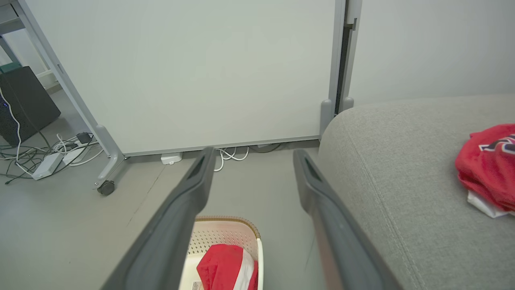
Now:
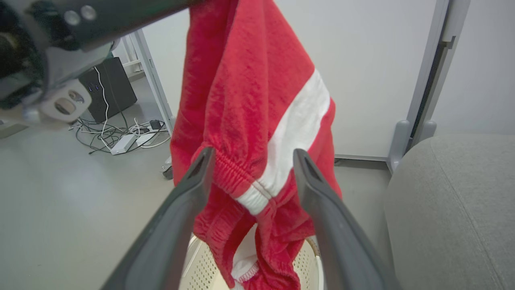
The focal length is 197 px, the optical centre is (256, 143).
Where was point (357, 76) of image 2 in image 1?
[280, 63]
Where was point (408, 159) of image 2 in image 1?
[326, 133]
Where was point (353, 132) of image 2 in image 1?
[286, 117]
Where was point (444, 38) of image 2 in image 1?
[348, 21]
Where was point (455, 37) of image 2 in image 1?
[356, 19]
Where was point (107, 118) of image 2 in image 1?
[20, 140]
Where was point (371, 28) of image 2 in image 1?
[284, 16]
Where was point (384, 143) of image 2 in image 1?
[312, 122]
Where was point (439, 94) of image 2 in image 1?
[352, 73]
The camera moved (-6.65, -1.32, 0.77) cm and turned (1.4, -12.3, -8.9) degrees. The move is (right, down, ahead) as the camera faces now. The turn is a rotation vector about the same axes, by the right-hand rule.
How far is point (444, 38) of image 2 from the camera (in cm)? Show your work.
In image 1: (348, 21)
Lens distortion: too large to triangulate
Estimated depth ≈ 51.4 cm
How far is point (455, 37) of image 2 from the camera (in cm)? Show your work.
In image 1: (356, 19)
Lens distortion: too large to triangulate
Estimated depth ≈ 50.2 cm
